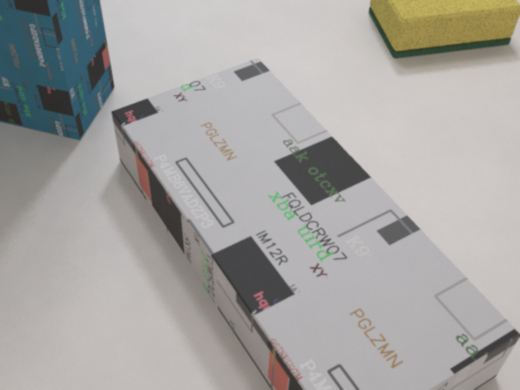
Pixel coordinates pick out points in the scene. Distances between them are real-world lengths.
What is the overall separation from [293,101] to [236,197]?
3.21 inches

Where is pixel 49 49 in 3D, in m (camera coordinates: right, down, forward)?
(-0.119, -0.082, 0.400)

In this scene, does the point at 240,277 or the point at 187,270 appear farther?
the point at 187,270

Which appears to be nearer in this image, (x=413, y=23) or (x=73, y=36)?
(x=73, y=36)

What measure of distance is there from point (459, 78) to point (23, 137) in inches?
11.86

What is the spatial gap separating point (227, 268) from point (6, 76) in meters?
0.20

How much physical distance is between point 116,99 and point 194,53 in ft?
0.23

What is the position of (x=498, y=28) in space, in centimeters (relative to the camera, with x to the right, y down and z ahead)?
(17.3, -12.1, 51.4)

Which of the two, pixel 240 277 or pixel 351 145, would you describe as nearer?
pixel 240 277

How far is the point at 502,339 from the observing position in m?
0.32

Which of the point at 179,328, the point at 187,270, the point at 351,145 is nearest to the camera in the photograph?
the point at 179,328

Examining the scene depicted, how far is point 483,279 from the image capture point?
0.39 metres

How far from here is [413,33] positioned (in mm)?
501

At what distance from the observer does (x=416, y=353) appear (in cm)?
31.3

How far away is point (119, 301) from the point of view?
14.78 inches

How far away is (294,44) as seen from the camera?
52.4cm

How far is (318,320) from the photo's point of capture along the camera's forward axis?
1.057 feet

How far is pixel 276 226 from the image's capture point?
357mm

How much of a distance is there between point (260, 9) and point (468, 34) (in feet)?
0.52

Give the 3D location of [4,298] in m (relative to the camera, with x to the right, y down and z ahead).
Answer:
(-0.135, 0.055, 0.375)

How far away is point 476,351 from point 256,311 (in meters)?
0.10

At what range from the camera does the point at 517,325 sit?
1.222 ft

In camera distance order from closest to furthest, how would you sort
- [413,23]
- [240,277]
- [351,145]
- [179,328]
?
1. [240,277]
2. [179,328]
3. [351,145]
4. [413,23]
